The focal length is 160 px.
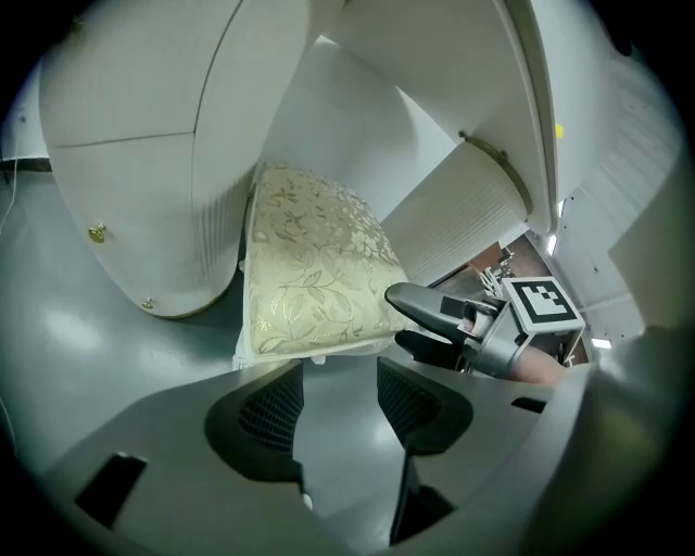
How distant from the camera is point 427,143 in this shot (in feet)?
1.623

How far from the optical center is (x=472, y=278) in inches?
46.39

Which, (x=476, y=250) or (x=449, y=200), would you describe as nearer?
(x=449, y=200)

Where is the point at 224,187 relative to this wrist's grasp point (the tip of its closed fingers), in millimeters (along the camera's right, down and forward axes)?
(-203, -203, 98)

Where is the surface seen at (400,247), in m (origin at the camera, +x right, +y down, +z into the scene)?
(0.158, -0.092, 0.447)

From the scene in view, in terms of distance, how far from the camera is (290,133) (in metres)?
0.427

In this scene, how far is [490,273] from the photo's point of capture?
8.782 feet

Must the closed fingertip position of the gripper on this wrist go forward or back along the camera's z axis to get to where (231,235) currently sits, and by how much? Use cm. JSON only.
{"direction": "forward", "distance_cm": 20.9}

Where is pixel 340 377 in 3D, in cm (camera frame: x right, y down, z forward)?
(-1.5, 35.3, 53.2)

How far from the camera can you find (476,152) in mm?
254

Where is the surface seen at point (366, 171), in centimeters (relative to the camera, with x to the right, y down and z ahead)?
(8.8, -43.9, 58.7)

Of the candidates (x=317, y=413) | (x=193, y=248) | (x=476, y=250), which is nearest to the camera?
(x=193, y=248)

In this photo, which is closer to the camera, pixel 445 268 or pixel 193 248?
pixel 193 248

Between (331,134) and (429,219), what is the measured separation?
1.454 feet

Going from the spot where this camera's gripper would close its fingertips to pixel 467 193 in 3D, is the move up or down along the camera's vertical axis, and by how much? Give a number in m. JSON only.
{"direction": "up", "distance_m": 0.247}

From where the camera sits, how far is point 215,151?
0.479 feet

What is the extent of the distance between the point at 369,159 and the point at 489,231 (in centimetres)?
49.1

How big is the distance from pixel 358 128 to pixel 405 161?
233 millimetres

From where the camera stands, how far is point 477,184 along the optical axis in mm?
271

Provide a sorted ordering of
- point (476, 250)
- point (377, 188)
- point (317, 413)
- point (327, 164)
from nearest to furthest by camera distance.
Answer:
point (476, 250) → point (317, 413) → point (327, 164) → point (377, 188)

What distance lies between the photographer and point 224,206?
0.239 metres

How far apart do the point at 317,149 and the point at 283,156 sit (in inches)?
4.97

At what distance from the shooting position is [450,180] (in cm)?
31.6

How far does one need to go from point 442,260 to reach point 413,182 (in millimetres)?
456

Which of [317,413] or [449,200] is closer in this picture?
[449,200]

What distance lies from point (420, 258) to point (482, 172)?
26.4cm

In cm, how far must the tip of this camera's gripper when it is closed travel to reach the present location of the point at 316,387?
48.1
